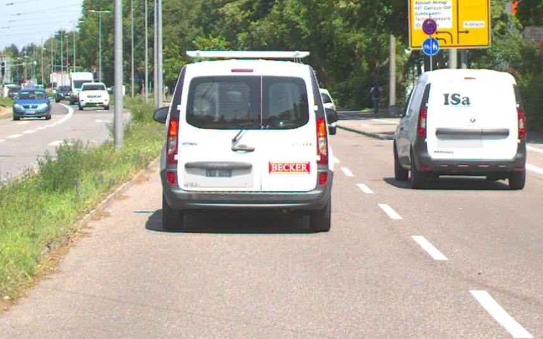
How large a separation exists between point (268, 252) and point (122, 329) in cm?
635

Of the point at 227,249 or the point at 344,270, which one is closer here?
the point at 344,270

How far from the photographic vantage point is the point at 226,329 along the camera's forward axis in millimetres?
13626

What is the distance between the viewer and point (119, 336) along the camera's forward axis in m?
13.3

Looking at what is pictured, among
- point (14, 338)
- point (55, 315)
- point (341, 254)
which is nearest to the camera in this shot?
point (14, 338)

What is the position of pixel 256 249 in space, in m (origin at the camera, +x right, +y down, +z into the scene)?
(-0.14, 0.74, 20.18)

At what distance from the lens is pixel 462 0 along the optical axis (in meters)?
79.5

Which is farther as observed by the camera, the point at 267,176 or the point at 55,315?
the point at 267,176

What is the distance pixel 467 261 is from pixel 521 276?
4.94 feet

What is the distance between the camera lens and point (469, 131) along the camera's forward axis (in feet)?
102

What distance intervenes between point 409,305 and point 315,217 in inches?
268

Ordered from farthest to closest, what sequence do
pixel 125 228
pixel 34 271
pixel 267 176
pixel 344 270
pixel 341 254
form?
pixel 125 228 > pixel 267 176 > pixel 341 254 > pixel 344 270 > pixel 34 271

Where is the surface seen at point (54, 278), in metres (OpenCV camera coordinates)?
(-1.68, 0.83, 16.69)

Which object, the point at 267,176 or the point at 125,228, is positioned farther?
the point at 125,228

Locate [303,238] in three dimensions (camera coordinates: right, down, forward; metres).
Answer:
(0.32, 0.69, 21.63)

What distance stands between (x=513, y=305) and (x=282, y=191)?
248 inches

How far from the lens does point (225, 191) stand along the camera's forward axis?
69.6 ft

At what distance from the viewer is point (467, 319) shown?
14.2 metres

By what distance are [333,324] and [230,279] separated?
332 centimetres

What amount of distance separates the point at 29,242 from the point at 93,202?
5315 mm

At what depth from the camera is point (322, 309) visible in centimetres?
1491

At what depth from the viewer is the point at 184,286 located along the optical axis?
16462 mm

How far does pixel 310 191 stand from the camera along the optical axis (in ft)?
69.6
